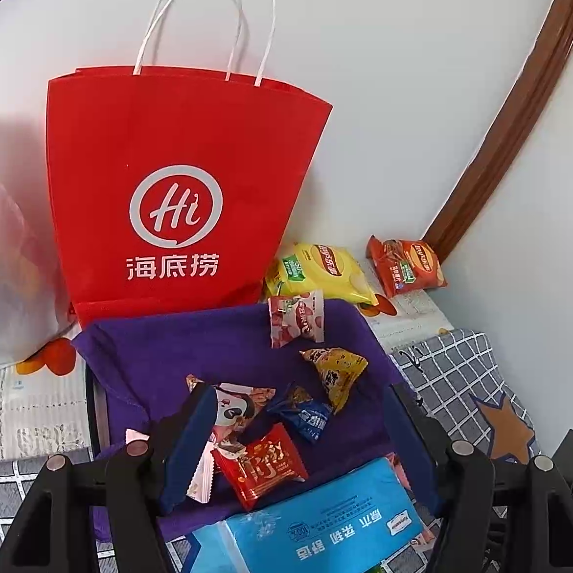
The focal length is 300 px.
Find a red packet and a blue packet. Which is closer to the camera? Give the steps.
Red packet: pixel (270, 462), depth ≈ 21.1 cm
Blue packet: pixel (309, 415), depth ≈ 29.2 cm
Depths: 21.1 < 29.2
Closer to the camera: red packet
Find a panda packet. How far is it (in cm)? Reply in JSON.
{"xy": [240, 404], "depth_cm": 23.4}
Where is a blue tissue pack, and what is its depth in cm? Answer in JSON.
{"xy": [295, 550], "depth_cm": 16.4}
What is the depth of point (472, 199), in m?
0.546
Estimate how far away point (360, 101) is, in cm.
32.4
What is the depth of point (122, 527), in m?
0.044
